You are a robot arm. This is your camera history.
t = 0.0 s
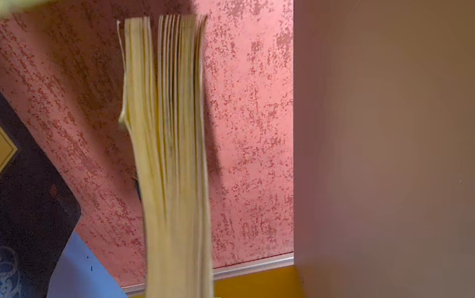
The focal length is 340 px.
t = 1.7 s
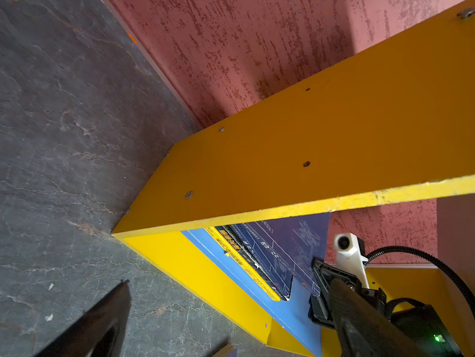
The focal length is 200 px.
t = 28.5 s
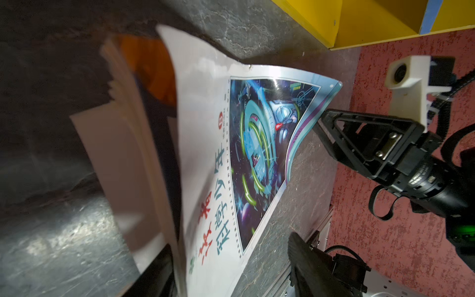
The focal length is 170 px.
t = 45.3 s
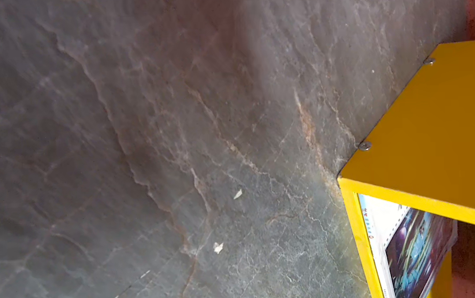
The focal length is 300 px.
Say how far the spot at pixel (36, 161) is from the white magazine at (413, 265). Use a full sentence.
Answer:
In the real scene, the spot at pixel (36, 161) and the white magazine at (413, 265) are separated by 359 mm, point to point.
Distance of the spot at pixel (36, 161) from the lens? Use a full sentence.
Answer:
The distance between the lens and the spot at pixel (36, 161) is 108 mm.
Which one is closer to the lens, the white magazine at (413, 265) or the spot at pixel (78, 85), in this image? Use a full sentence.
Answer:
Of the spot at pixel (78, 85) and the white magazine at (413, 265), the one nearer the lens is the spot at pixel (78, 85).
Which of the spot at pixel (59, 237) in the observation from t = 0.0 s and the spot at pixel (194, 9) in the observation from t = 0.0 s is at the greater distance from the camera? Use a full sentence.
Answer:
Between the spot at pixel (59, 237) in the observation from t = 0.0 s and the spot at pixel (194, 9) in the observation from t = 0.0 s, the one lying at greater depth is the spot at pixel (194, 9) in the observation from t = 0.0 s.
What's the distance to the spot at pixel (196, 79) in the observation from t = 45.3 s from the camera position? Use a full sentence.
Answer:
Measured from the camera, the spot at pixel (196, 79) in the observation from t = 45.3 s is 141 mm away.
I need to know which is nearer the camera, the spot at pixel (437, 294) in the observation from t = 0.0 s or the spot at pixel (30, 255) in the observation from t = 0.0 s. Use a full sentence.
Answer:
Of the spot at pixel (437, 294) in the observation from t = 0.0 s and the spot at pixel (30, 255) in the observation from t = 0.0 s, the lower depth value goes to the spot at pixel (437, 294) in the observation from t = 0.0 s.
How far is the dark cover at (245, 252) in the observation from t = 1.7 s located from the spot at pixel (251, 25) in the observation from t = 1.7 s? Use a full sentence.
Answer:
The distance separating the dark cover at (245, 252) in the observation from t = 1.7 s and the spot at pixel (251, 25) in the observation from t = 1.7 s is roughly 350 mm.
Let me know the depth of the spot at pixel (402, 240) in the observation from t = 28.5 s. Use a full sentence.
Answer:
From where the picture was taken, the spot at pixel (402, 240) in the observation from t = 28.5 s is about 586 mm away.
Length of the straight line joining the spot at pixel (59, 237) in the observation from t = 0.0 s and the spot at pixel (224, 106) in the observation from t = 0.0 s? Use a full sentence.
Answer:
In the real scene, the spot at pixel (59, 237) in the observation from t = 0.0 s and the spot at pixel (224, 106) in the observation from t = 0.0 s are separated by 300 mm, point to point.
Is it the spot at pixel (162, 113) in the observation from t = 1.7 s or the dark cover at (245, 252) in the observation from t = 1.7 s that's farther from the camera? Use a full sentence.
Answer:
In terms of distance to the camera, between the spot at pixel (162, 113) in the observation from t = 1.7 s and the dark cover at (245, 252) in the observation from t = 1.7 s the larger belongs to the spot at pixel (162, 113) in the observation from t = 1.7 s.
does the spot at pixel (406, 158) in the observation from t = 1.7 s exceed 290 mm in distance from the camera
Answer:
No
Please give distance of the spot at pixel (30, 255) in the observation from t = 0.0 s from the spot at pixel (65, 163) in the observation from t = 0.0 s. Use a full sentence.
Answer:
The segment joining the spot at pixel (30, 255) in the observation from t = 0.0 s and the spot at pixel (65, 163) in the observation from t = 0.0 s has a length of 331 mm.
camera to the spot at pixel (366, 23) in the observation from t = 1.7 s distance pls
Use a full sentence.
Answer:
Along the camera's viewing axis, the spot at pixel (366, 23) in the observation from t = 1.7 s is 316 mm out.
